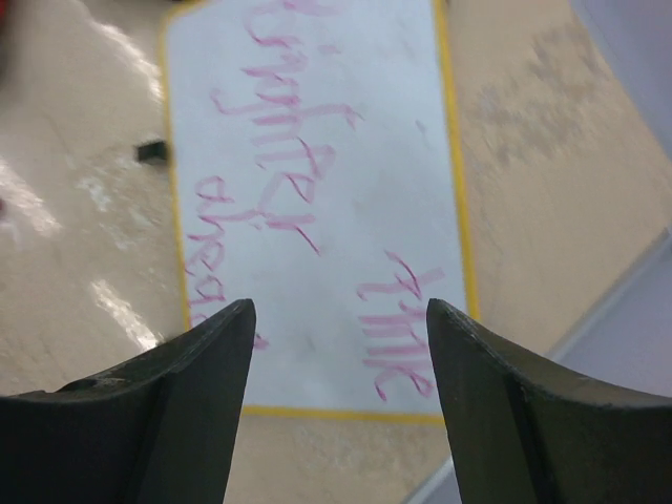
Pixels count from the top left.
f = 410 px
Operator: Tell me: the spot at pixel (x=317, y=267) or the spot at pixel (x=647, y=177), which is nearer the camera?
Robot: spot at pixel (x=317, y=267)
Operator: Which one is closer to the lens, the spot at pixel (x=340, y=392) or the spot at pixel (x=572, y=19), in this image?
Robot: spot at pixel (x=340, y=392)
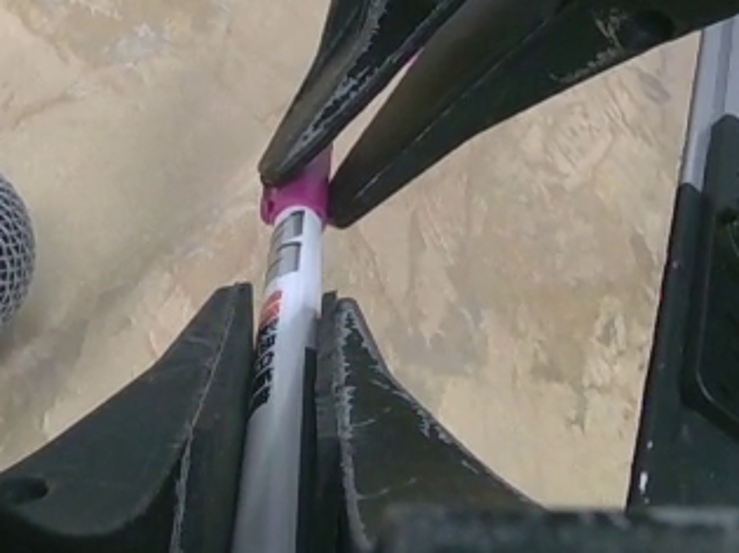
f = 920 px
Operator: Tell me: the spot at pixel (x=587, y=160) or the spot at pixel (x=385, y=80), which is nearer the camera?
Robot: spot at pixel (x=385, y=80)
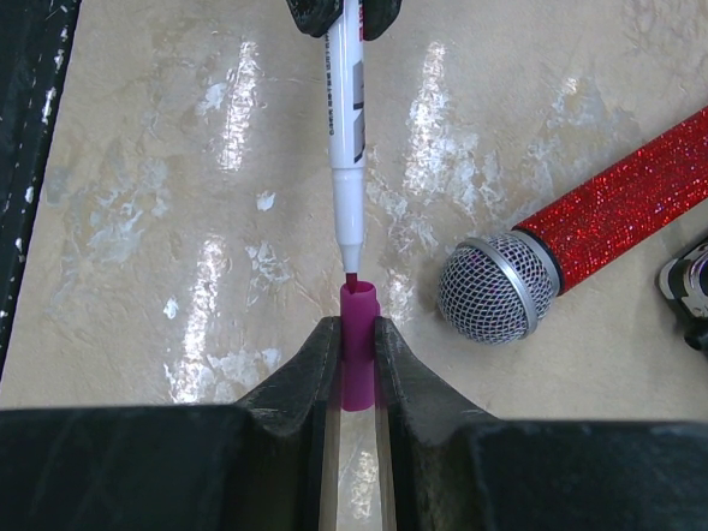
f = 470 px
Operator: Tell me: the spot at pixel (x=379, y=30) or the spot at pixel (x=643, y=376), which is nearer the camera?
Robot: spot at pixel (x=379, y=30)
